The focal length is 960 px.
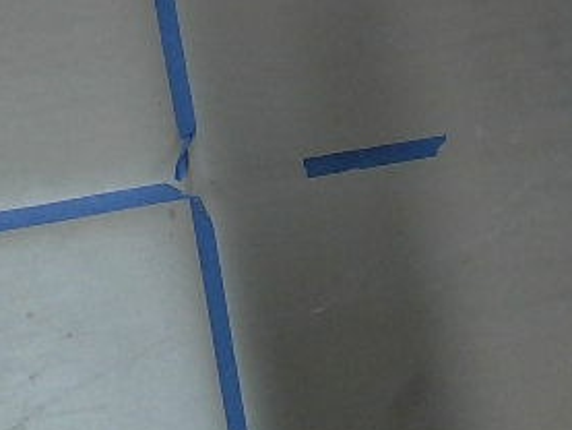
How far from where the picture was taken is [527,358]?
51.9cm

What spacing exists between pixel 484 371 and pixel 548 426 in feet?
0.155

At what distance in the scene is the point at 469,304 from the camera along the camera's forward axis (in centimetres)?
51.3

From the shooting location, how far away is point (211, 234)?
49.8 centimetres

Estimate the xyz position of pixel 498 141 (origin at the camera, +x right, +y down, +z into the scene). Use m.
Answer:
(0.110, -0.038, 0.503)

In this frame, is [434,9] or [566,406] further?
[566,406]

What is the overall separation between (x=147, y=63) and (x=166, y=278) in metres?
0.112

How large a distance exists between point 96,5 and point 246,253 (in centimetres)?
14.9

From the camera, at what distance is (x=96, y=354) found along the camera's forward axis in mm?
501

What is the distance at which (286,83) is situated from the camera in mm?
491

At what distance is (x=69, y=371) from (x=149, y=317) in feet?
0.168

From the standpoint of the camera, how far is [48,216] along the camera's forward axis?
490mm

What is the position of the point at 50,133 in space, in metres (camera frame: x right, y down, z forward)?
(-0.121, -0.042, 0.484)

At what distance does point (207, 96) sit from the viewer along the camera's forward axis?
0.489 metres

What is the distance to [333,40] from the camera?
19.29 inches

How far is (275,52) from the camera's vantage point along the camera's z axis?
0.488 m

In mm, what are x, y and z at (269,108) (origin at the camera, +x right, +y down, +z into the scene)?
(-9, -55, 492)

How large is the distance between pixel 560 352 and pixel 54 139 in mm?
290

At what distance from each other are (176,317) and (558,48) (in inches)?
9.54
